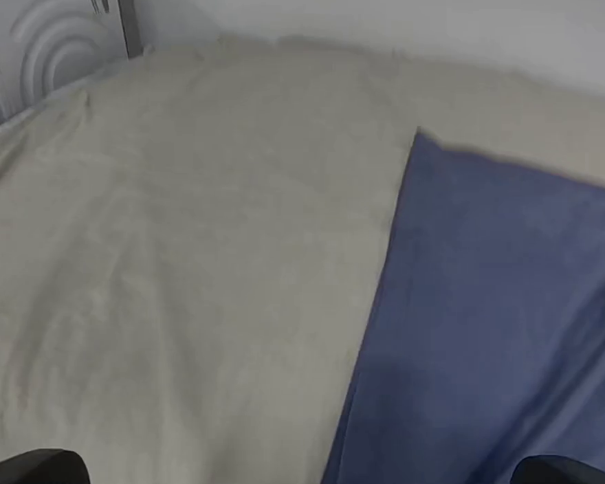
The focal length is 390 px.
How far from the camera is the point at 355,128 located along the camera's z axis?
49.3cm

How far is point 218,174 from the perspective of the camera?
414 millimetres

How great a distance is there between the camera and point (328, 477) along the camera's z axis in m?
0.18

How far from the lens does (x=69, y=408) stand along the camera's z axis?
0.687ft

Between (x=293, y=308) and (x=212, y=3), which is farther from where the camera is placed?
(x=212, y=3)

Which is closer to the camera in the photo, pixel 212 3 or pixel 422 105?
pixel 422 105

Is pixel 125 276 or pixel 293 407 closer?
pixel 293 407

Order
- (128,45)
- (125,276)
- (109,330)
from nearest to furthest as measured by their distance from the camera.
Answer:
1. (109,330)
2. (125,276)
3. (128,45)

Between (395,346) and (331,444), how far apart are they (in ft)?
0.26

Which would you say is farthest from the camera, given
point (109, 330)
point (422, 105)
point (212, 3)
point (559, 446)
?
point (212, 3)

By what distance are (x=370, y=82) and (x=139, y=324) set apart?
591 millimetres

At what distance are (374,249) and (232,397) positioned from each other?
164mm

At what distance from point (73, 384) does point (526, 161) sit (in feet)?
1.71

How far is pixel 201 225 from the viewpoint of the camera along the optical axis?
348 millimetres

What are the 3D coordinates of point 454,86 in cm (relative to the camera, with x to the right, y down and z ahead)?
(28.7, -29.7, 67.3)

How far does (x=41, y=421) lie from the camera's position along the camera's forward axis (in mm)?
201

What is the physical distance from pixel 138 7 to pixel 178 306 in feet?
4.72

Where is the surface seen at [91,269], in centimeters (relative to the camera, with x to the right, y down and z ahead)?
(-18.3, 2.2, 30.8)

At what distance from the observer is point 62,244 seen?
338 mm

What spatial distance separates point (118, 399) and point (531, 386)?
264 millimetres

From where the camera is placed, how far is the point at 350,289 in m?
0.28

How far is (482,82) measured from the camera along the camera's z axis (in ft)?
2.37

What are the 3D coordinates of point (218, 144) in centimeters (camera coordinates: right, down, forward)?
(-10.4, -12.2, 47.2)
